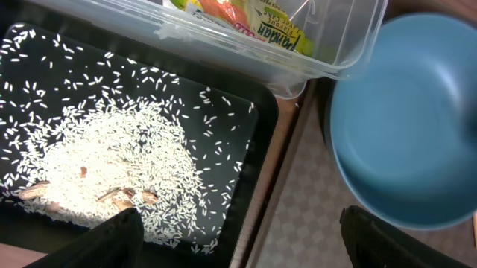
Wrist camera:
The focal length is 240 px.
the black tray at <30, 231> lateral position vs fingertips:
left 18.9 cm
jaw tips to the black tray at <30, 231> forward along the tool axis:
8.4 cm
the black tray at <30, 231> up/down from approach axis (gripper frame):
down 10.2 cm
